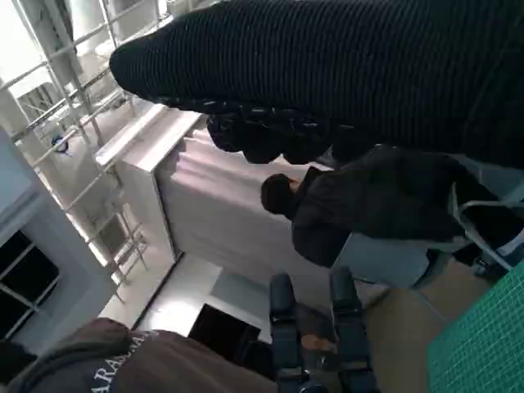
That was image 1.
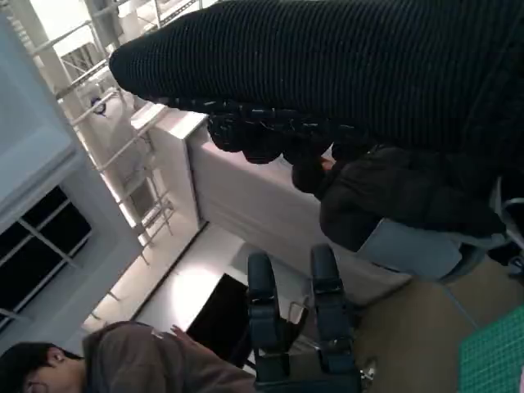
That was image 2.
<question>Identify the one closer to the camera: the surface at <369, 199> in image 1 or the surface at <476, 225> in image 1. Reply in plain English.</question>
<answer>That's the surface at <369, 199> in image 1.</answer>
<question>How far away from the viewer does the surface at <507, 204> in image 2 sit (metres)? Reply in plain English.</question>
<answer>Maybe 1.4 m.</answer>
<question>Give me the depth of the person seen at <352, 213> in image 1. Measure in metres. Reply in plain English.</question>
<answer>About 1.3 m from the camera.</answer>
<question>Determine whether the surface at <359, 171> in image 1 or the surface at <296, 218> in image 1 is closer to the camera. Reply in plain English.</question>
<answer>That's the surface at <359, 171> in image 1.</answer>
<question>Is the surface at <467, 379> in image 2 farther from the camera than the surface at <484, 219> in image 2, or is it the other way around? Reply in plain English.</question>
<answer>Probably the surface at <484, 219> in image 2.</answer>
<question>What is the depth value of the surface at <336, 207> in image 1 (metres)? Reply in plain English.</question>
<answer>Roughly 1.3 m.</answer>
